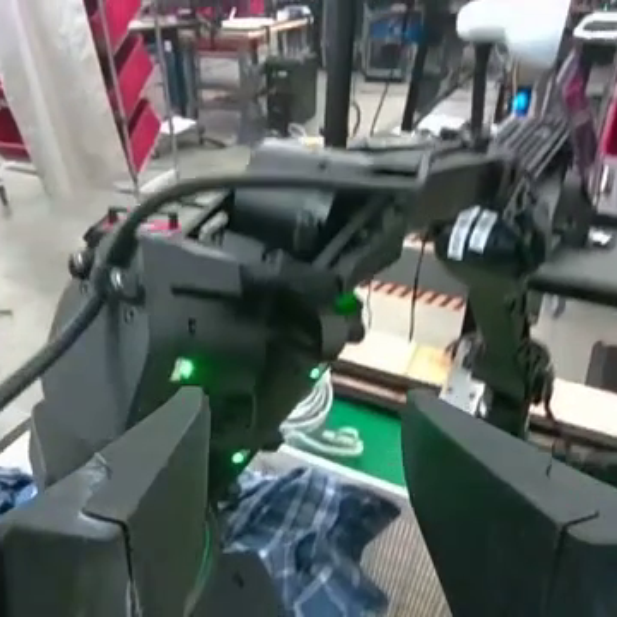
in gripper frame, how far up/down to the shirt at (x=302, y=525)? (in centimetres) It's 23.0 centimetres down.
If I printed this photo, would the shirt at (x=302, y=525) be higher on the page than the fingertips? No.
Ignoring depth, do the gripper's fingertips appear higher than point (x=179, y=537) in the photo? Yes.
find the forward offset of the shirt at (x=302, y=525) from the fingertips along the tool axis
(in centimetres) 23.4 centimetres more.
